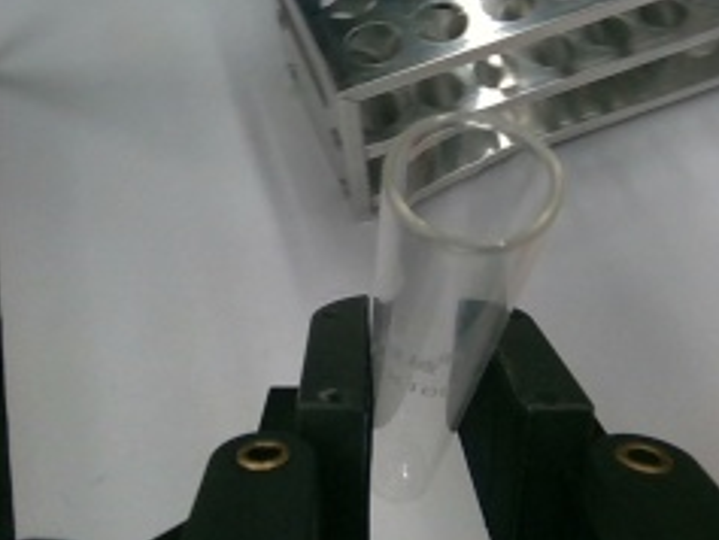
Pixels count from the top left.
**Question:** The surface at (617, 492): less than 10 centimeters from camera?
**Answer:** Yes

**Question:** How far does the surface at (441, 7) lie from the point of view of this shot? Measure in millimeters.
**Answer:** Approx. 227 millimeters

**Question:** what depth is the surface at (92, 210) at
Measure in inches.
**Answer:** Approx. 11.4 inches

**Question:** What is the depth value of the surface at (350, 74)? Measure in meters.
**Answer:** Approx. 0.214 meters

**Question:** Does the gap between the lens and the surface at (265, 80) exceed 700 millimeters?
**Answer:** No

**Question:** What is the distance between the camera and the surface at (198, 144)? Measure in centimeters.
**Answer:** Approx. 30.3 centimeters

